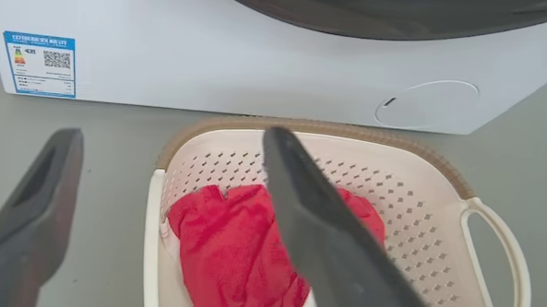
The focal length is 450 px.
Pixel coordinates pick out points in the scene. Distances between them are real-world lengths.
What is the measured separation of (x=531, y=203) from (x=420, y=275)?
272mm

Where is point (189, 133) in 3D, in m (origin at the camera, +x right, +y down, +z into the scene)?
(-0.073, -0.017, 0.390)

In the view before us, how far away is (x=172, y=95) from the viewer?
1.623 ft

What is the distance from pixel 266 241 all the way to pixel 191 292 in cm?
8.9

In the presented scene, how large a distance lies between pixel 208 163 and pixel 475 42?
281 mm

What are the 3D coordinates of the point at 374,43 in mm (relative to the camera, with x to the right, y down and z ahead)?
(93, -104, 443)

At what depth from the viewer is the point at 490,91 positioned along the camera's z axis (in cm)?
55.4

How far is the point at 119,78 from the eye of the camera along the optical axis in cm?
45.8

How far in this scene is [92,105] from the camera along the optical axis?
0.512 m

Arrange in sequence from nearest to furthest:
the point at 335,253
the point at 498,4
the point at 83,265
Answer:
the point at 335,253 < the point at 498,4 < the point at 83,265

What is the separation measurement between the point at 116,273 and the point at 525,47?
456 millimetres

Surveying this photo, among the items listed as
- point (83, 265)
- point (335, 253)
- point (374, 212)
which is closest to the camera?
point (335, 253)

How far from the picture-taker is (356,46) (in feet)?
1.461

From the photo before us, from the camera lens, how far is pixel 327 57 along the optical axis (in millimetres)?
458

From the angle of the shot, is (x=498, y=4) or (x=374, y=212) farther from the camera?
(x=374, y=212)

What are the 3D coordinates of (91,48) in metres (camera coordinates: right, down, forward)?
(-0.175, -0.100, 0.406)

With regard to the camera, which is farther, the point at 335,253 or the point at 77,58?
the point at 77,58

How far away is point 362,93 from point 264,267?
21.5cm

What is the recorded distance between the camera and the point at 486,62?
495mm

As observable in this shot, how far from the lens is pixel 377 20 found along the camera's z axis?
0.369 meters

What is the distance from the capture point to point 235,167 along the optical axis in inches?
18.91

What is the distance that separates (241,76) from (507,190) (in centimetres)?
40.7

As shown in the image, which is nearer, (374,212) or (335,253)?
(335,253)
